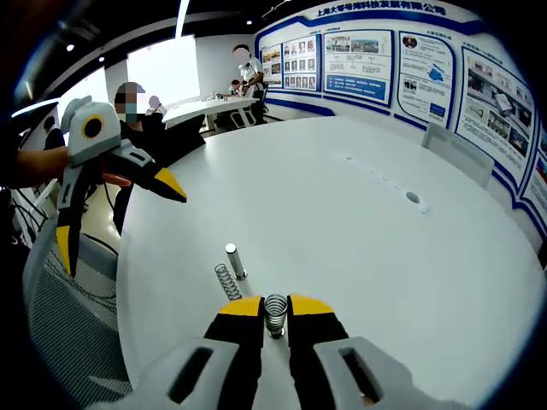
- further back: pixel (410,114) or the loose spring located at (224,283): pixel (410,114)
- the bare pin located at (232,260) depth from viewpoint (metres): 0.187
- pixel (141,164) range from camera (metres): 0.159
